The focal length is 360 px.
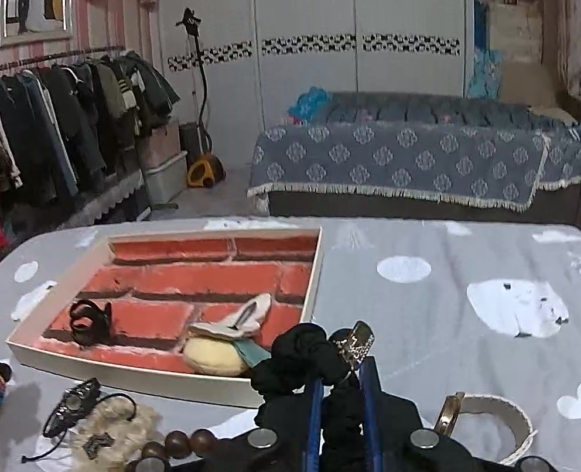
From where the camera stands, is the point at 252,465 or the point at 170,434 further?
the point at 170,434

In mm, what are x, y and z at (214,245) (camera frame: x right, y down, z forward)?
(-101, 11, 474)

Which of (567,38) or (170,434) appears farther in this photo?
(567,38)

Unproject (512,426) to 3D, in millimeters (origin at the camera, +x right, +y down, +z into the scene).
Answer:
(150, 128, 188)

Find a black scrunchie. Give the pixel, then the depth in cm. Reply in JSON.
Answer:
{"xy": [298, 356], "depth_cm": 12.7}

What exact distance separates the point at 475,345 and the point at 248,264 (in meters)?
0.276

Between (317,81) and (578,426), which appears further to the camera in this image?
(317,81)

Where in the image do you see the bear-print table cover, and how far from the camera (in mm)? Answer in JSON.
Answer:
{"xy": [454, 283], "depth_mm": 354}

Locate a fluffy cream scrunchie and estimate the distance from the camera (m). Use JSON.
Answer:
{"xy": [114, 435], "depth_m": 0.216}

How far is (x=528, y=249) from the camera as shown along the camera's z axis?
15.41 inches

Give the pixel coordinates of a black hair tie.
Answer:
(89, 321)

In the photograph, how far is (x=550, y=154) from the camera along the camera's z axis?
50.42 inches

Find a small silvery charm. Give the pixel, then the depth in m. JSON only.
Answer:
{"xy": [358, 343], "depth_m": 0.134}

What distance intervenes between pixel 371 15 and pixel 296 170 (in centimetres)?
230.5

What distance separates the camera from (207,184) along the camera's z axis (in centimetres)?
326.0

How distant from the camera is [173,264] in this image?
0.467 m

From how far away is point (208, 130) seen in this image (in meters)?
3.586

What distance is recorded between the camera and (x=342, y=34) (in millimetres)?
2984

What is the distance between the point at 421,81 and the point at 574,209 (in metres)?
2.137

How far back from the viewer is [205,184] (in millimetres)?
3251

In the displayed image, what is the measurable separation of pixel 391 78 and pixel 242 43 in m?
1.458

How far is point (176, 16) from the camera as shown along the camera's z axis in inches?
121.49
